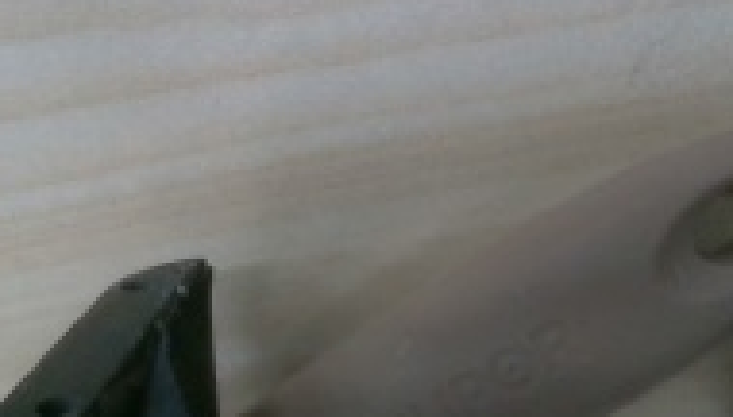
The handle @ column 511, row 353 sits 10.5 cm from the camera.
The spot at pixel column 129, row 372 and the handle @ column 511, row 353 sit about 4.9 cm from each other.
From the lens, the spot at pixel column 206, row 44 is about 11.6 cm away.
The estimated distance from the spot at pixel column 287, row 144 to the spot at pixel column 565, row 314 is 4.4 cm.
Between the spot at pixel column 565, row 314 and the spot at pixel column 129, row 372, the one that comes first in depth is the spot at pixel column 129, row 372.
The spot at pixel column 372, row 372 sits 10.8 cm from the camera.
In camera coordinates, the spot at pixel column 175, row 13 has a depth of 11.6 cm.
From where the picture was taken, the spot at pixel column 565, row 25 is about 10.6 cm away.
